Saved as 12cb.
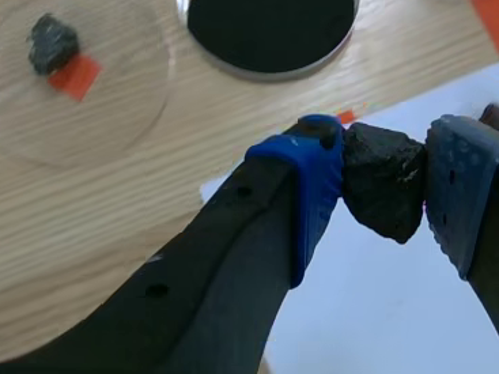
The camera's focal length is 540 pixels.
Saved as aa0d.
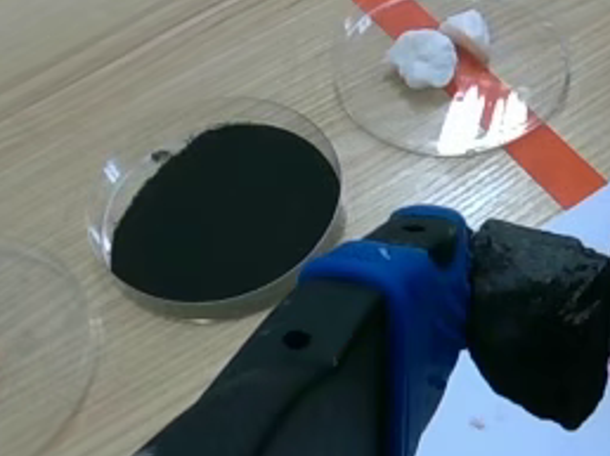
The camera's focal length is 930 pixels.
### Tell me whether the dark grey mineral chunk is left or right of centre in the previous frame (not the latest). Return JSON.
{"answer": "right"}

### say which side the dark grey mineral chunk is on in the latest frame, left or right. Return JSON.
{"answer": "right"}

